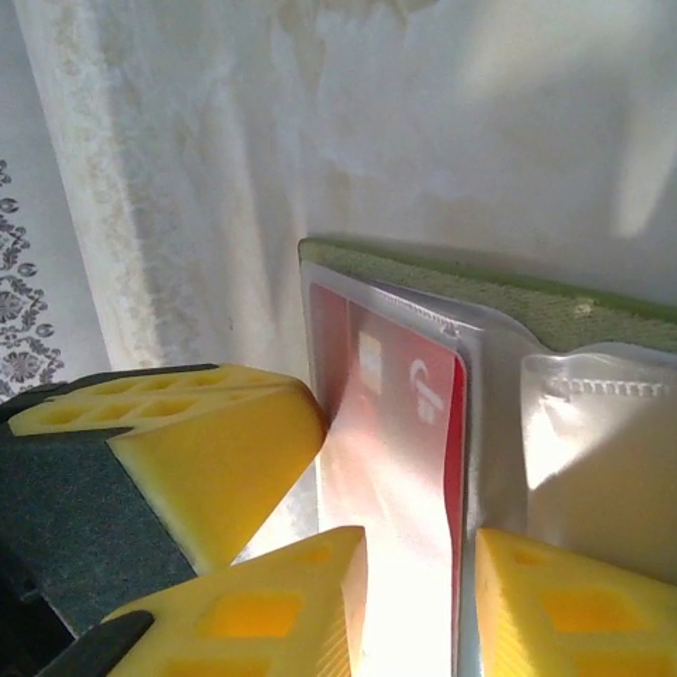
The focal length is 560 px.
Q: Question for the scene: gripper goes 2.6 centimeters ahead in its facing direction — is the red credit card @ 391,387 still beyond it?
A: Yes.
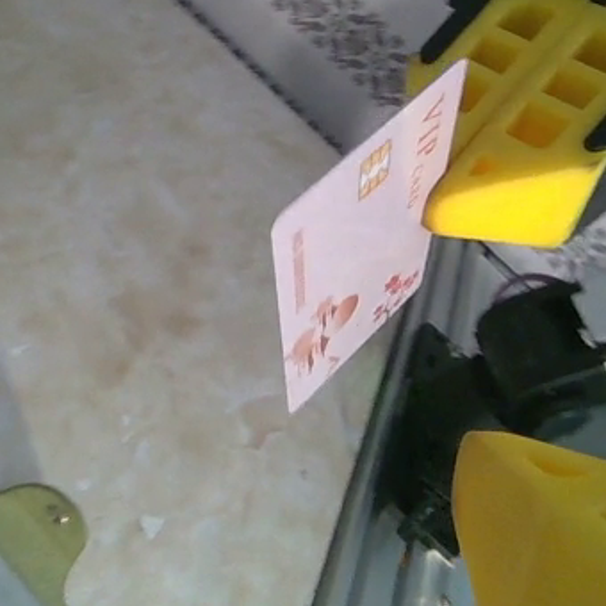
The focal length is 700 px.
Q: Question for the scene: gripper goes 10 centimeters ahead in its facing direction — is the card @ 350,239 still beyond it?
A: No.
